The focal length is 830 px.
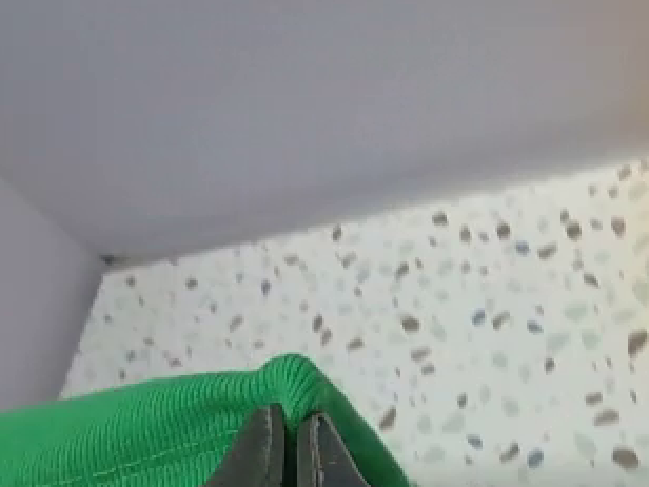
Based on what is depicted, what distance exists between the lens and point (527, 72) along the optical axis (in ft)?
2.573

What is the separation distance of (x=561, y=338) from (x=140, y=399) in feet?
1.995

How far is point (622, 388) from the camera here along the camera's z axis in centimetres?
67.1

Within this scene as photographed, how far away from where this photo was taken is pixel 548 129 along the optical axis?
83.3 centimetres

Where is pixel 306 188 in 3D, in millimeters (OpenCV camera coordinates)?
(-21, -62, 976)

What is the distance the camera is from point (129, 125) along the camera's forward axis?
95.0 cm

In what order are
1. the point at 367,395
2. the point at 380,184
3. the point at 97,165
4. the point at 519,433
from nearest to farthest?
1. the point at 519,433
2. the point at 367,395
3. the point at 380,184
4. the point at 97,165

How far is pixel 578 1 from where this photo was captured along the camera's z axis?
2.351 ft

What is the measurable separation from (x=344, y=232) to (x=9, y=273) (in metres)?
0.448

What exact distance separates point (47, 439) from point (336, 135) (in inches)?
29.21

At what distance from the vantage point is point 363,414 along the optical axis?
0.785 metres

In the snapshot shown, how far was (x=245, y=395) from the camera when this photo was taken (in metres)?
0.153

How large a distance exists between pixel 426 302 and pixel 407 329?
34mm

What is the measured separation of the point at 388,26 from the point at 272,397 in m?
0.670

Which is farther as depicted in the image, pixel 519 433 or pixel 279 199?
pixel 279 199

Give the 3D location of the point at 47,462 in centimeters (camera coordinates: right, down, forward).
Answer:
(-6.0, 4.7, 17.3)

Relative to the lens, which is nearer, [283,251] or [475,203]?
[475,203]

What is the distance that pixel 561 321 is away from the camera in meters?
0.736

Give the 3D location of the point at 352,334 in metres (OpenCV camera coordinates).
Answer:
(0.029, 0.094, 0.852)

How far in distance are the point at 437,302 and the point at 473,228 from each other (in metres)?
0.090

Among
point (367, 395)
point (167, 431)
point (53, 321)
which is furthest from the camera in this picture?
point (53, 321)

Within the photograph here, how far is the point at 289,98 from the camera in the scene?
0.868 m

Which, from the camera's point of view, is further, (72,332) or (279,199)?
(72,332)
